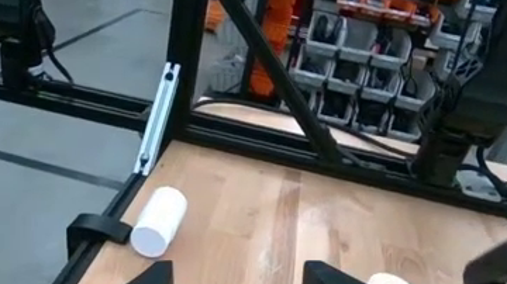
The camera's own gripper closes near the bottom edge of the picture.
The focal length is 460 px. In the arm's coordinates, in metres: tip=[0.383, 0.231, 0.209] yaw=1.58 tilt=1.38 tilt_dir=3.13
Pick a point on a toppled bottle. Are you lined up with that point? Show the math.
Toppled bottle: pixel (159, 220)
Where the gripper would land, going straight down: below the image
Error right in the image ≈ -0.024 m
Error up in the image ≈ 0.272 m
Image right, in the arm's axes = (cos(yaw), sin(yaw)) = (cos(1.58), sin(1.58)) = (-0.009, 1.000)
Image up, in the arm's axes = (-sin(yaw), cos(yaw)) = (-1.000, -0.009)
Move = error right × image right + error up × image up = -0.024 × (-0.009, 1.000) + 0.272 × (-1.000, -0.009) = (-0.272, -0.026) m
New position = tip + move = (0.383, 0.231) + (-0.272, -0.026) = (0.111, 0.205) m
Length of the move = √((-0.272)² + (-0.026)²) = 0.273 m
Lined up (within 0.02 m)? 0.273 ≥ 0.02, so no
